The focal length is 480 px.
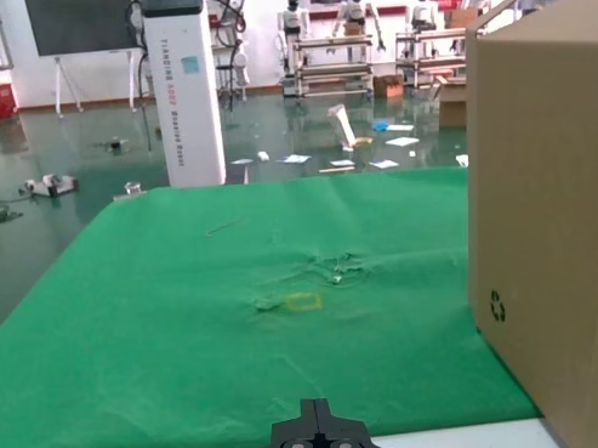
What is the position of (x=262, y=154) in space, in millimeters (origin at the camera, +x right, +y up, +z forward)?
(-301, 565, 3922)

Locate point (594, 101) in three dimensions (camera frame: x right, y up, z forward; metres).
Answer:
(0.146, 0.060, 0.239)

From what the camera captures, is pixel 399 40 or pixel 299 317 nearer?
pixel 299 317

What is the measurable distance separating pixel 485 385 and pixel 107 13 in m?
6.274

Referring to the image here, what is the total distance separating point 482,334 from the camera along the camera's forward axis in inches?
16.95

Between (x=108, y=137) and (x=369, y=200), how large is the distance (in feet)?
15.391

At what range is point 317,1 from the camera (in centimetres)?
566.1

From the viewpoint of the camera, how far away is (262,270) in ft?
1.901

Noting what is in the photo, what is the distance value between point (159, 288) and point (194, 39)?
2.245 metres

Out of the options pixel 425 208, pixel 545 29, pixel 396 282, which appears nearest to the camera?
pixel 545 29

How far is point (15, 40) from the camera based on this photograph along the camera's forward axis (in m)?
5.710

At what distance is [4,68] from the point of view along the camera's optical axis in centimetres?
586.8

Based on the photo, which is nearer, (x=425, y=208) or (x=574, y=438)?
(x=574, y=438)

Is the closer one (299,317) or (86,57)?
(299,317)

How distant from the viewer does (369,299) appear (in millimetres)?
505

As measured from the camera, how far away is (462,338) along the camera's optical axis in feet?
1.434

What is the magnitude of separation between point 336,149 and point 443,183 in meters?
3.125

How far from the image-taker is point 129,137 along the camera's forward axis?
4803mm

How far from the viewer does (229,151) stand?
162.57 inches

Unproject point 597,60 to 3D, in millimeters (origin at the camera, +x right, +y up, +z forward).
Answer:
(143, 79, 234)

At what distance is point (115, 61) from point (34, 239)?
402.9cm

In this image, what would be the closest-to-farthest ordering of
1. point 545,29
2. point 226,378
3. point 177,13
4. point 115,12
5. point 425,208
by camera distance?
point 545,29
point 226,378
point 425,208
point 177,13
point 115,12

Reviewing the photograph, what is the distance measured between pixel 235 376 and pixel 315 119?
4679 millimetres
